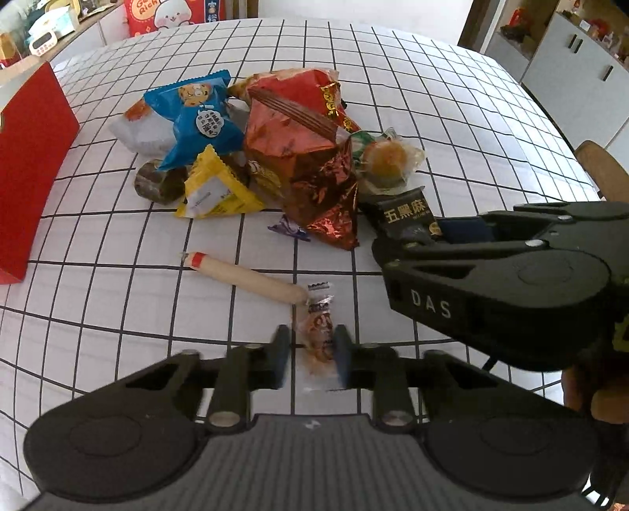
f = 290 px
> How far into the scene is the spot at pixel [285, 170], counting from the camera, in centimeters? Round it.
13 centimeters.
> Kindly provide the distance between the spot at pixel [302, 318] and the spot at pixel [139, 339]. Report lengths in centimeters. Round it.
Straight line: 10 centimeters.
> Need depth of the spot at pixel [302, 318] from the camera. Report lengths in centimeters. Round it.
17 centimeters or so.
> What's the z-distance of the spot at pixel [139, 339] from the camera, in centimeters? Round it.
It's 16 centimeters away.
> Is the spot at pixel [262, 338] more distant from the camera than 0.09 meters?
Yep.
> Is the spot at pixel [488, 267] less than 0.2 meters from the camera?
Yep.
